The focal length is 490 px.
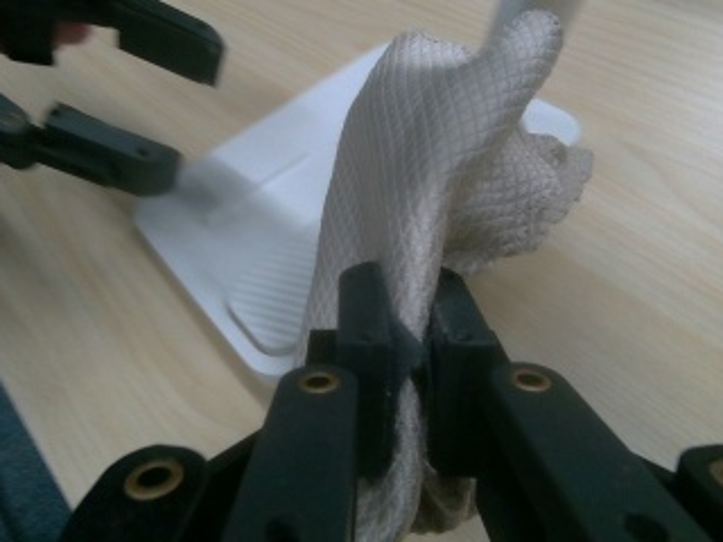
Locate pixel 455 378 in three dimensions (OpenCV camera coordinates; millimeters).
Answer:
(14, 16, 76)

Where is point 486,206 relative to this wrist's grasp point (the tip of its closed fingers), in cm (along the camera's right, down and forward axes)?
(2.3, -2.2, 0.3)

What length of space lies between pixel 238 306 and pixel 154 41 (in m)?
0.11

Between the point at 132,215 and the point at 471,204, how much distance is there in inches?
7.10

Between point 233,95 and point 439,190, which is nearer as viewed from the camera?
point 439,190

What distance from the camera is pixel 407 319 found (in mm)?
86

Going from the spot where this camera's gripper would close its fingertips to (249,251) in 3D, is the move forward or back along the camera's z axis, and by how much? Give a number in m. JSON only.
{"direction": "forward", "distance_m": 0.081}

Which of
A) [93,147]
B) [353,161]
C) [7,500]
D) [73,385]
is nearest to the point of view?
[353,161]

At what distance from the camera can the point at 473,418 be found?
0.08m

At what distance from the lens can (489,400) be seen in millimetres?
68

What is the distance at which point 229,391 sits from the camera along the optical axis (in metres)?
0.18

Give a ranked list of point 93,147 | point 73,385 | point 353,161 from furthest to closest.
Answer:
point 73,385
point 93,147
point 353,161

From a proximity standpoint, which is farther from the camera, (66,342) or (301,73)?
(301,73)

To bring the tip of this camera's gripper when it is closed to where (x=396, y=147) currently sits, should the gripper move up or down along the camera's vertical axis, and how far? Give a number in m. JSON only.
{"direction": "up", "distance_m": 0.031}

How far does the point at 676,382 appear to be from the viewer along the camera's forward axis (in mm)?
164

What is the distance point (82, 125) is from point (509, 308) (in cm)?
15.7

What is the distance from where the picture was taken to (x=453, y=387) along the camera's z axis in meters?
0.08

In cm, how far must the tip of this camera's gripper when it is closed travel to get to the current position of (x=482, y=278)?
9.0

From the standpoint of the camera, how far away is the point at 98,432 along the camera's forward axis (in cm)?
17.5

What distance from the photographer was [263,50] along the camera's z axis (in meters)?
0.29

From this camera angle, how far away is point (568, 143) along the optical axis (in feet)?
0.66

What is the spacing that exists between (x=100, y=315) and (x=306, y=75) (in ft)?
0.55

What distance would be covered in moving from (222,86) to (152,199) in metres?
0.10

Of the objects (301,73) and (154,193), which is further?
(301,73)

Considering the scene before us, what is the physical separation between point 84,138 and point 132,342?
8.4cm

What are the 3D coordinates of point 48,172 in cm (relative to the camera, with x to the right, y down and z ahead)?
(-16.6, -5.2, 25.5)

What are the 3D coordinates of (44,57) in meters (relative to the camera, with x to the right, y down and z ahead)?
(-0.128, -0.086, 0.194)
